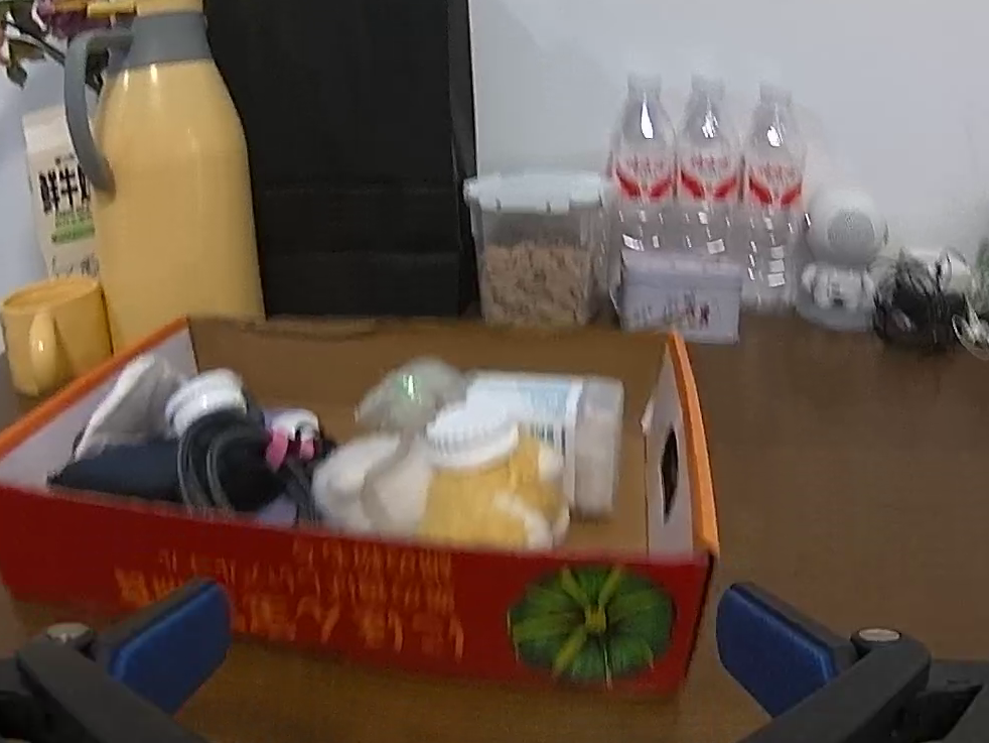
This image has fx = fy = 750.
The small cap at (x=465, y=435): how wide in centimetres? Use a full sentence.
In reality, the small cap at (x=465, y=435) is 3.8cm wide.
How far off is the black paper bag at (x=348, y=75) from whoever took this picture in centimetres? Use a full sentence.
From the viewpoint of this photo, the black paper bag at (x=348, y=75) is 60.0cm away.
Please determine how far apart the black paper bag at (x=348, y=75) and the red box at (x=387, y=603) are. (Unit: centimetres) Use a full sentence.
In the real scene, the black paper bag at (x=348, y=75) and the red box at (x=387, y=603) are separated by 49.9cm, point to point.
